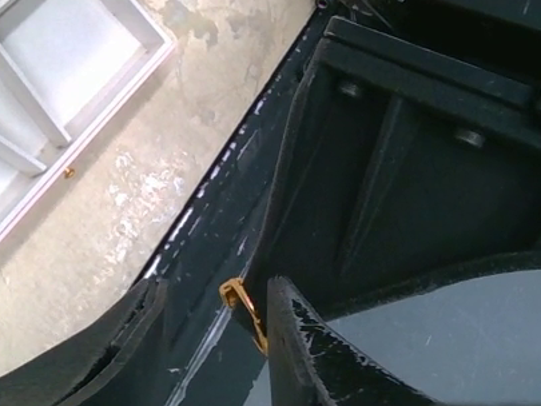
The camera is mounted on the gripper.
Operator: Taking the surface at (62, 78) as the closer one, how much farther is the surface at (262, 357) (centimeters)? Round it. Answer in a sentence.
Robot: The gap is 6 cm.
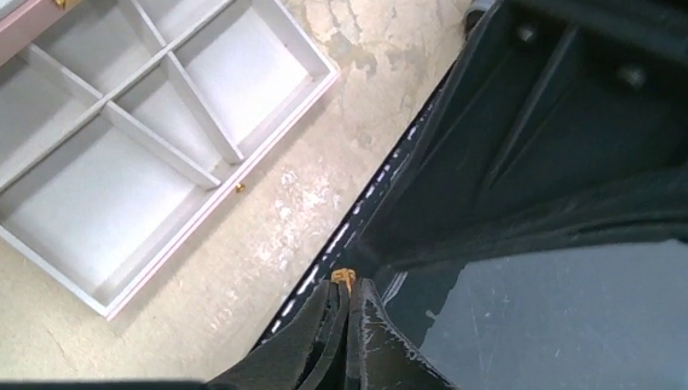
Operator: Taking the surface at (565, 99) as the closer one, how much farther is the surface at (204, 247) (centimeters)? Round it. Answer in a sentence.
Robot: The gap is 22 cm.
